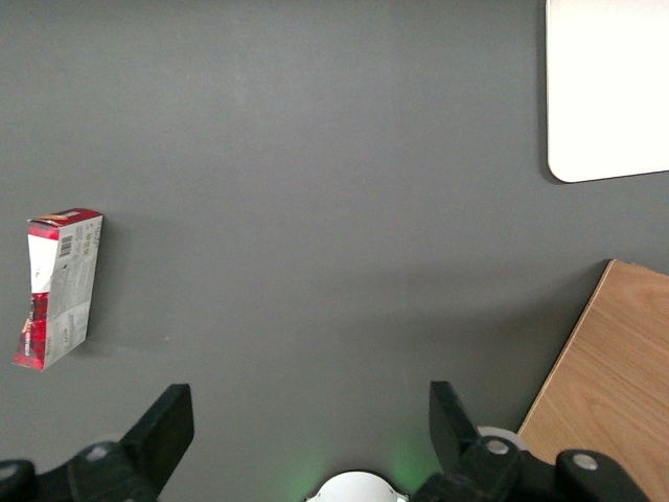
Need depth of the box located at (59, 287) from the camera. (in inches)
Somewhere near 21.0 inches.
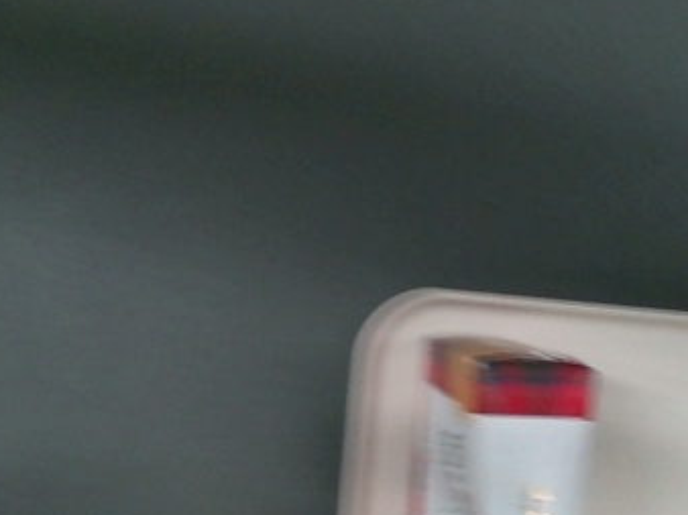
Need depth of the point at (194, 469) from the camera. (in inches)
Somewhere near 13.6 inches.
